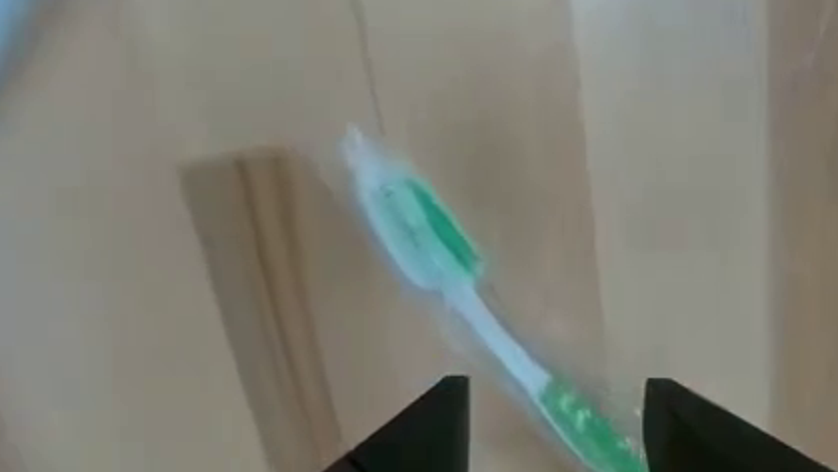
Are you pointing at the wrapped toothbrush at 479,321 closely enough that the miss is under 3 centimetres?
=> yep
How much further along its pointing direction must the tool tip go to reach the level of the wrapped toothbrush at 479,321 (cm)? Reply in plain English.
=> Along the tool axis, the wrapped toothbrush at 479,321 sits beyond the tool tip by 4.8 centimetres.
